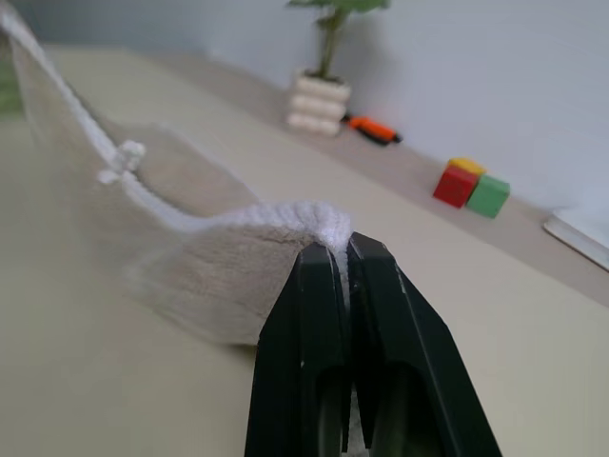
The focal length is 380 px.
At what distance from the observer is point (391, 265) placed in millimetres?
75

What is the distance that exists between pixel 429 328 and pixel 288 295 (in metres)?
0.026

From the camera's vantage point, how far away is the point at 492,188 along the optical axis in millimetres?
474

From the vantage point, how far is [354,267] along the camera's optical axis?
78mm

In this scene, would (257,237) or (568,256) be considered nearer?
(257,237)

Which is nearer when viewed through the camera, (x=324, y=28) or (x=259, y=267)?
(x=259, y=267)

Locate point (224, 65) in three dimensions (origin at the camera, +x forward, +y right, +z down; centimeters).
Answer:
(81.9, -16.5, -35.7)

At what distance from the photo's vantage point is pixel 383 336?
2.39 inches

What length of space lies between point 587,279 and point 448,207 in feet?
0.556

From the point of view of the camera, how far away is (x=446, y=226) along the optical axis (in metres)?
0.436

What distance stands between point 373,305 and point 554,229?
1.674 ft

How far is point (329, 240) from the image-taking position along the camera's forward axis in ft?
0.295

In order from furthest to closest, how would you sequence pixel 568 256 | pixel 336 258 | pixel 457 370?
pixel 568 256 → pixel 336 258 → pixel 457 370

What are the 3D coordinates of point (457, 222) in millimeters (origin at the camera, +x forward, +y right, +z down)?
(454, 191, -7)

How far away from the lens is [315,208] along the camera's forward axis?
0.100m

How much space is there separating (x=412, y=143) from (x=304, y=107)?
0.201 meters

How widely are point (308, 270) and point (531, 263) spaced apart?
42.5cm

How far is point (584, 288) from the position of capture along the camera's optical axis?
0.393 m

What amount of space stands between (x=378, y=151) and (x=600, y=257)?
1.083 feet

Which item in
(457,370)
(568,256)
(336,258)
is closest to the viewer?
(457,370)

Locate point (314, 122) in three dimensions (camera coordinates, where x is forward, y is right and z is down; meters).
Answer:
(0.586, 0.023, -0.165)

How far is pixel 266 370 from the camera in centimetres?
6.1
